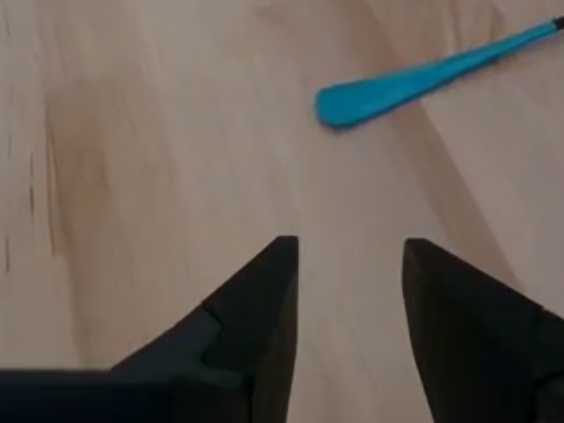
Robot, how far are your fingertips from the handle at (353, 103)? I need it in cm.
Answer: about 11.0 centimeters
